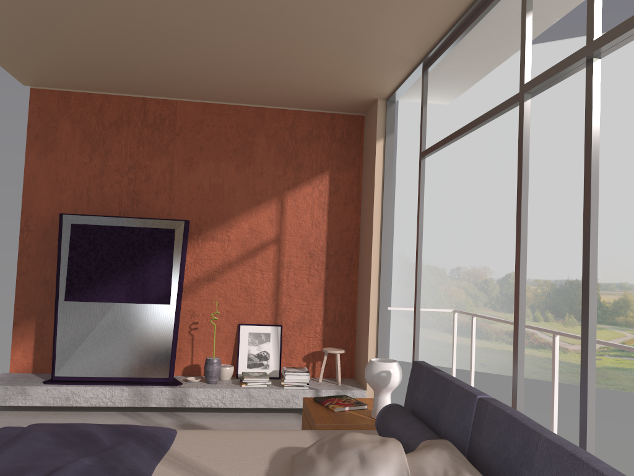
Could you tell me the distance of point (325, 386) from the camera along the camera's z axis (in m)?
5.46

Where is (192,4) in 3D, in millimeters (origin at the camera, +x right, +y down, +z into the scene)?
(-827, -1556, 3656)

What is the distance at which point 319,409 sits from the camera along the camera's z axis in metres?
3.41

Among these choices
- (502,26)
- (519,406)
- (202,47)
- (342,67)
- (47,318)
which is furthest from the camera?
(47,318)

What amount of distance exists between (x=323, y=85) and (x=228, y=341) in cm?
277

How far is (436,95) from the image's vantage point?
5.32m

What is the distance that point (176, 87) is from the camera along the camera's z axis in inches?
214

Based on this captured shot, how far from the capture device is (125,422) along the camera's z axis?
488 centimetres

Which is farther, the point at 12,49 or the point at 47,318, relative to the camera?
the point at 47,318

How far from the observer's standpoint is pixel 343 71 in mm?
4788

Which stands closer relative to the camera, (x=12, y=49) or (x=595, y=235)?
(x=595, y=235)

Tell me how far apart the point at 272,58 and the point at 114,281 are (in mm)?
2538

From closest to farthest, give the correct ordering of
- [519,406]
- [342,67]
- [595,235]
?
[595,235], [519,406], [342,67]

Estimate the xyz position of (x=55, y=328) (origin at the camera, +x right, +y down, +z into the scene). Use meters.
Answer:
(-2.43, 0.84, 5.10)

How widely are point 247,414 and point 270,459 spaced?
9.67 ft

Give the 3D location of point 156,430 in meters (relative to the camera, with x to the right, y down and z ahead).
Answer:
(-0.81, 0.97, 2.76)

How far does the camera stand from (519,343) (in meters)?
2.73

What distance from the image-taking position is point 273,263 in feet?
19.2

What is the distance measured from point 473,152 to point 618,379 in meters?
9.77

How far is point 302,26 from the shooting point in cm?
393

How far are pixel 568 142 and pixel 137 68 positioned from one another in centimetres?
1891

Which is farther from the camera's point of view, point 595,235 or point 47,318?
point 47,318

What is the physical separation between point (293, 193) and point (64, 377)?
2855 millimetres
